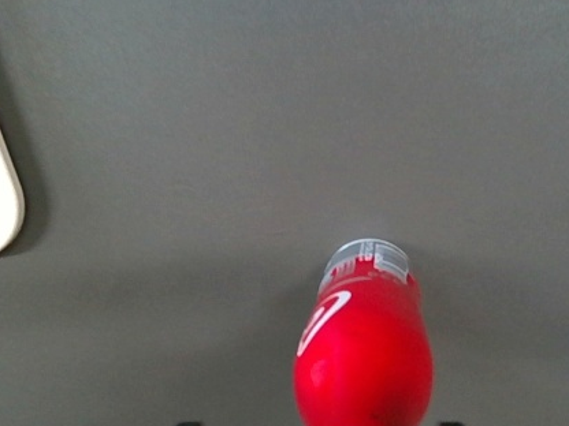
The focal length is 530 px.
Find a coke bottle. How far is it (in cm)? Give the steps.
Position in the image: (363, 377)
Edge pixels: (298, 409), (427, 409)
Apparent span = 427 - 298 = 129 px
True span ≈ 4.1 cm
Depth = focal length × true span / apparent span = 530 × 4.1 / 129 = 16.8 cm
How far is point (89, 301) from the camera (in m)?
0.298
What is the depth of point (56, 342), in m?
0.306
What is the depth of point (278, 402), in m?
0.311
